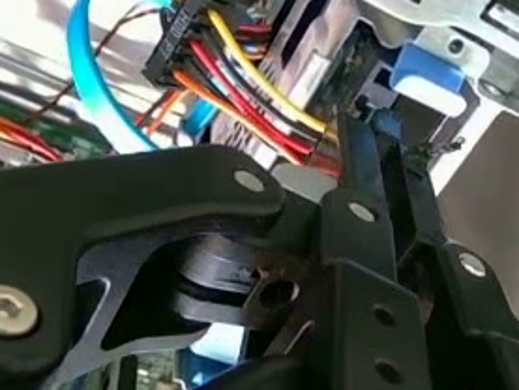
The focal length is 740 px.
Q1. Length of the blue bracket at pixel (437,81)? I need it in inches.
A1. 0.7

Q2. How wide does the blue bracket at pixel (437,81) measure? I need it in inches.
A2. 0.4

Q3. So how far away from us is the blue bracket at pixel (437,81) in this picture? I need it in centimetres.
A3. 16.1

